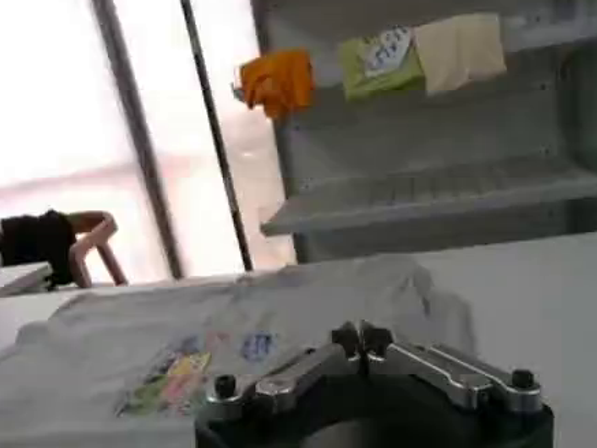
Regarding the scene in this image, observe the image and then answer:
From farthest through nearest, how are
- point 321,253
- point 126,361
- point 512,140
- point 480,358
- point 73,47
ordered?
point 73,47 → point 321,253 → point 512,140 → point 126,361 → point 480,358

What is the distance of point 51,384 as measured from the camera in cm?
49.8

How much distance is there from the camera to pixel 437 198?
1143mm

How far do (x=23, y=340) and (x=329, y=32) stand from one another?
123.0cm

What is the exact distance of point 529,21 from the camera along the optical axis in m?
1.295

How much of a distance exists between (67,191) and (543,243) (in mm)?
2146

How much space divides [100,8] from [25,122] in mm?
647

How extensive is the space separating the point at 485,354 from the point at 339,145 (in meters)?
1.215

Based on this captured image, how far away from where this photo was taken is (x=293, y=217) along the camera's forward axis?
126.8cm

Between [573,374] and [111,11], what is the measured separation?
6.734 ft

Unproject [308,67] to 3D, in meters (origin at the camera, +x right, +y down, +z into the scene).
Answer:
(0.027, -0.385, 1.135)

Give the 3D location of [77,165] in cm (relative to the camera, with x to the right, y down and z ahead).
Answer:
(-98.4, -25.7, 215.1)

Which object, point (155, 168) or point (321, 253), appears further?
point (155, 168)

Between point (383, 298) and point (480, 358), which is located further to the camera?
point (383, 298)

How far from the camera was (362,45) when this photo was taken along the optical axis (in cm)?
108.9

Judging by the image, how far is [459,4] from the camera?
1.346m

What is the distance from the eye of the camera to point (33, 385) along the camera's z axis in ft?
1.651

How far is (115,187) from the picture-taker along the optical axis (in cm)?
212.8

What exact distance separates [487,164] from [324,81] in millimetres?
590

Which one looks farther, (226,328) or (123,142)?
(123,142)

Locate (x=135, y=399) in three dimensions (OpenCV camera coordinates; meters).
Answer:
(-0.149, 0.162, 0.428)

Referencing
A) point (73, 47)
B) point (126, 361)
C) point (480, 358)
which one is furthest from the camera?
point (73, 47)

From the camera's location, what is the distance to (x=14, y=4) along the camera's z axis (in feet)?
6.555
